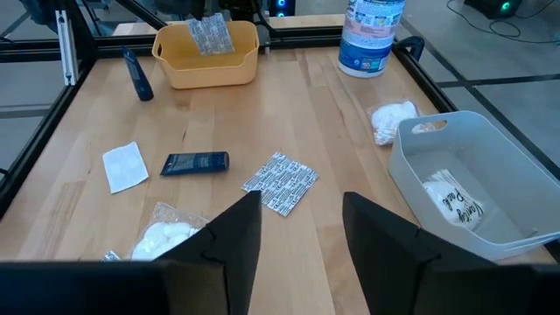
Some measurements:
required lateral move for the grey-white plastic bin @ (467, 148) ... right
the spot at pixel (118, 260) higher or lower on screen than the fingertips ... lower
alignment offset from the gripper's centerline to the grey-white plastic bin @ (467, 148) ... 28.5 centimeters to the right / 8.8 centimeters down
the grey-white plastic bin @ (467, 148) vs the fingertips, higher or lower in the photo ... higher
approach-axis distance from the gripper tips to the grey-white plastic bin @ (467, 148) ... 32.3 centimeters
